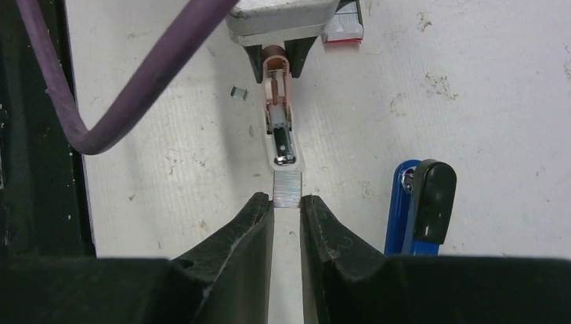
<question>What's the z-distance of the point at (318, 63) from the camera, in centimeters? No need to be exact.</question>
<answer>33 cm</answer>
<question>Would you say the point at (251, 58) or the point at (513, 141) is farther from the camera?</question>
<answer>The point at (513, 141)</answer>
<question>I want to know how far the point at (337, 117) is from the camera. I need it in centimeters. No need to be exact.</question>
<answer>33 cm</answer>
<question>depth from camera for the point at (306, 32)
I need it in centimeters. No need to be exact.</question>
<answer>14 cm</answer>
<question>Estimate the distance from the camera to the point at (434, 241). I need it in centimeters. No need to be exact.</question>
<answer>26 cm</answer>
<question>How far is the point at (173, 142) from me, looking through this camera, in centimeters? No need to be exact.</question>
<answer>32 cm</answer>
